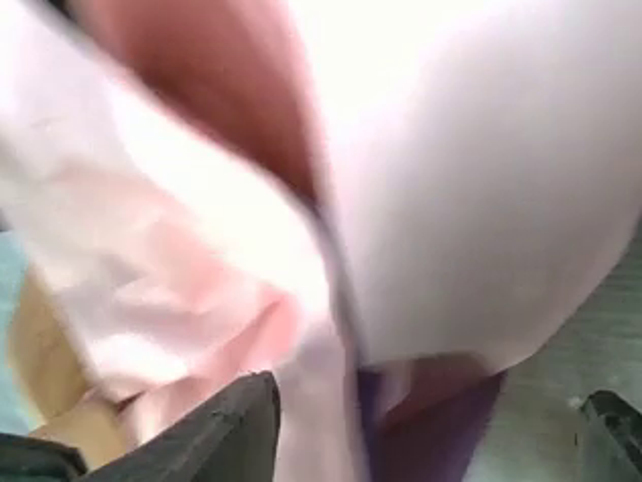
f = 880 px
Operator: Identify the one closer to the camera: the point at (411, 289) or the point at (632, 348).
A: the point at (411, 289) B: the point at (632, 348)
Robot: A
Operator: Does the point at (439, 261) fall at a range of less than 0.25 m from the camera?
A: No B: Yes
Robot: B
Operator: What distance separates the point at (439, 261) from the point at (33, 367)?
A: 0.12 m B: 0.03 m C: 0.07 m D: 0.05 m
Robot: A
Operator: What's the depth of the point at (33, 367) in this frame?
A: 0.11 m B: 0.06 m C: 0.20 m
Robot: C
Operator: Who's closer to the camera, the point at (76, 33) or the point at (92, 316)?
A: the point at (92, 316) B: the point at (76, 33)
Robot: B
Operator: Report the depth value at the point at (157, 289).
A: 0.17 m B: 0.03 m C: 0.10 m D: 0.05 m
Robot: A
Operator: need distance the point at (92, 316) to the point at (632, 348)
A: 0.11 m B: 0.07 m
Robot: A
